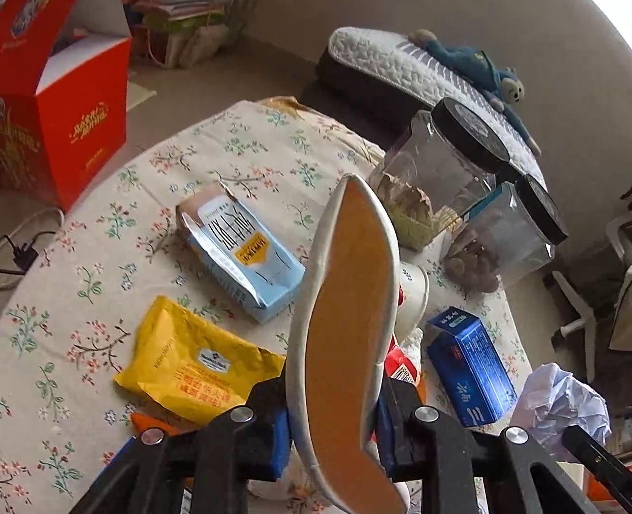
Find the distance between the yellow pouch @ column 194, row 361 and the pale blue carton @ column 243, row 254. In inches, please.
3.6 in
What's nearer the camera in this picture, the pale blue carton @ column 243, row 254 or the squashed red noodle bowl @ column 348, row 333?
The squashed red noodle bowl
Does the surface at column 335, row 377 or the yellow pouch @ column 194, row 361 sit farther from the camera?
The yellow pouch @ column 194, row 361
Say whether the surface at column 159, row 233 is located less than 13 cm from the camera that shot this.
No
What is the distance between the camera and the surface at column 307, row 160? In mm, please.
354 mm
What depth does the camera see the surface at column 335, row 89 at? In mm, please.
557 mm
